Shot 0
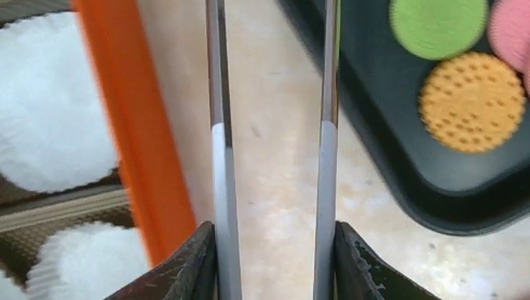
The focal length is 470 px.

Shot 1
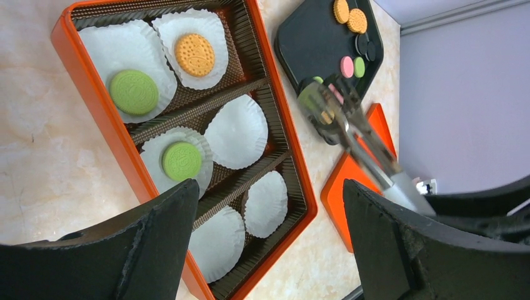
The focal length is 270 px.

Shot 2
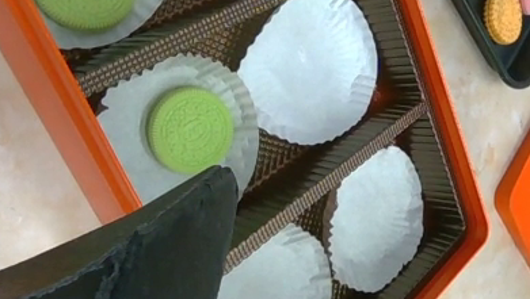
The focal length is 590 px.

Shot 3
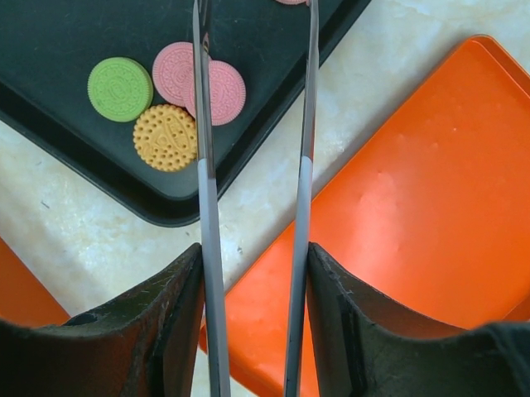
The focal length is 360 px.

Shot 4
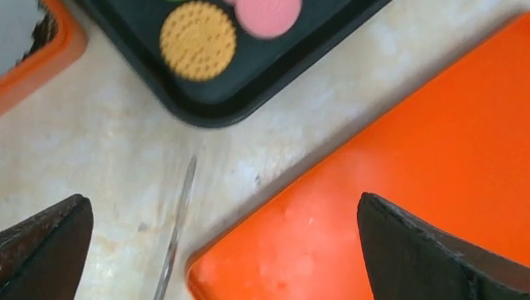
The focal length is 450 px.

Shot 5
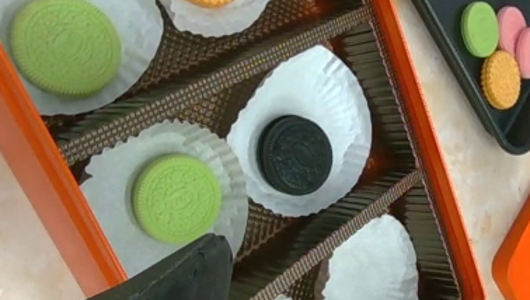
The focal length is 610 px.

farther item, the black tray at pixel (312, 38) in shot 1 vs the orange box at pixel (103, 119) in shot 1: The black tray
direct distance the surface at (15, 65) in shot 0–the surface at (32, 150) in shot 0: 48 mm
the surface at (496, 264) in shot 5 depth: 486 mm
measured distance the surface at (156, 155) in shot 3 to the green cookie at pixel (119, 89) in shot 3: 53 mm
